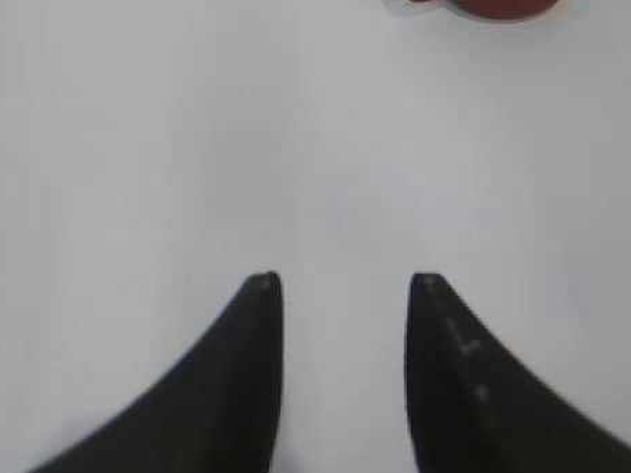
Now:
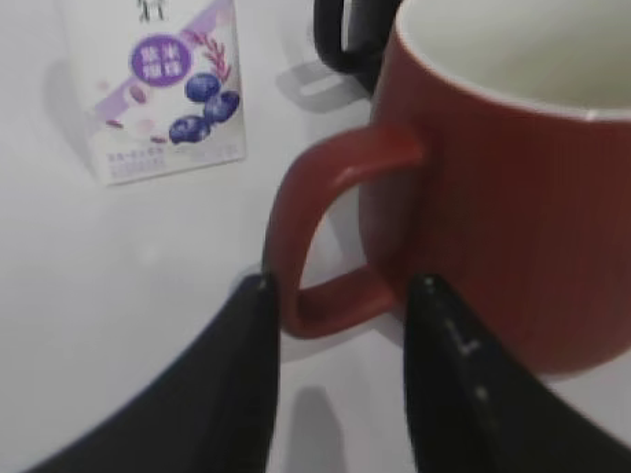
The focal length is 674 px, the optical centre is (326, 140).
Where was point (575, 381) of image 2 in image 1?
[523, 22]
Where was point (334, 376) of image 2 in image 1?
[425, 20]
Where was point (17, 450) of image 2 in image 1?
[310, 38]
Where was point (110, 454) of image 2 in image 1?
on the gripper
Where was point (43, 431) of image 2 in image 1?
[318, 34]
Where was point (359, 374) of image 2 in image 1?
[435, 20]
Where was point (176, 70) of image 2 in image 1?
out of view
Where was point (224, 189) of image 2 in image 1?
out of view
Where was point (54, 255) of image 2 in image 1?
out of view
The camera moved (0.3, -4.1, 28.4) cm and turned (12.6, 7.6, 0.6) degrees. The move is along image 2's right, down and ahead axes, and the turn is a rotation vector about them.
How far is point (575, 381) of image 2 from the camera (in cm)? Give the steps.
In image 1: (523, 22)
Lens distortion: small
With the camera's turn undone = (523, 22) rotated by (-12.6, -7.6, -0.6) degrees = (426, 171)
Shift in y = 171 - 381 = -210 px
Pixels from centre = 171 - 140 = 31 px
Depth = (focal length * move down - pixels from centre * move ahead) / shift = (674 * (-4.1) - 31 * 28.4) / (-210) = (-2763.4 - 880.4) / (-210) = -3643.8 / (-210) = 17.4 cm
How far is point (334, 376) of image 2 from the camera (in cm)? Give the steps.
In image 1: (425, 20)
Lens distortion: small
With the camera's turn undone = (425, 20) rotated by (-12.6, -7.6, -0.6) degrees = (333, 170)
Shift in y = 170 - 376 = -206 px
Pixels from centre = 170 - 140 = 30 px
Depth = (focal length * move down - pixels from centre * move ahead) / shift = (674 * (-4.1) - 30 * 28.4) / (-206) = (-2763.4 - 852) / (-206) = -3615.4 / (-206) = 17.6 cm
